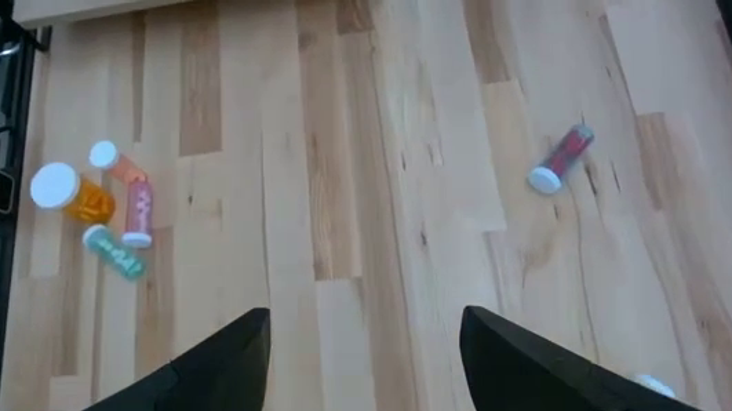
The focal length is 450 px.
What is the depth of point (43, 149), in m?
0.49
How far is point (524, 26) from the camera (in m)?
0.44
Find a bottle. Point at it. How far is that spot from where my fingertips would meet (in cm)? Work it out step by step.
Where the fingertips would meet: pixel (366, 326), depth ≈ 10.9 cm
Bottle: pixel (64, 192), depth ≈ 39.4 cm
Ahead = object depth - fingertip depth = 39.4 - 10.9 = 28.5 cm
Right of the fingertips ≈ -24.3 cm
Down from the fingertips ≈ -7.1 cm
Total distance = √(ahead² + right² + down²) = √(28.5² + (-24.3)² + (-7.1)²) = 38.1 cm
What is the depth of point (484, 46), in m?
0.44
